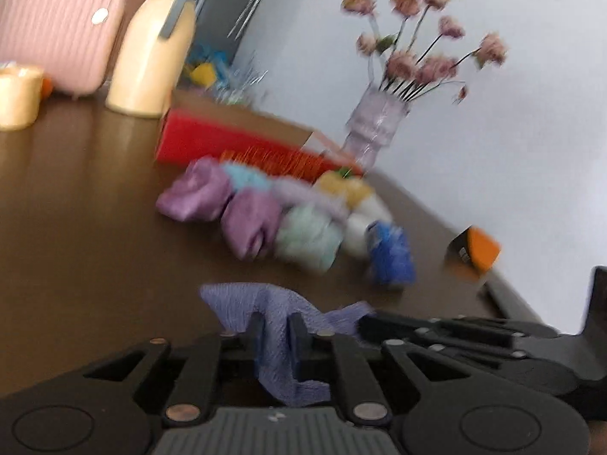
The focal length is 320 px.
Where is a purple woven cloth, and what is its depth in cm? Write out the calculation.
Position in the image: (200, 194)
Edges: (176, 220), (223, 170)
Size in the image = √((223 - 176)² + (220 - 170)²) = 69 px
Real size ≈ 6.7 cm
Depth = focal length × real size / size in the image = 320 × 6.7 / 69 = 31.1 cm
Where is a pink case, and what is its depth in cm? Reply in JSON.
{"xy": [76, 53], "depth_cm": 45.2}
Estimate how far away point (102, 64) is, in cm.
49.4
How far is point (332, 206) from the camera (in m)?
0.394
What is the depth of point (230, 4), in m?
2.468
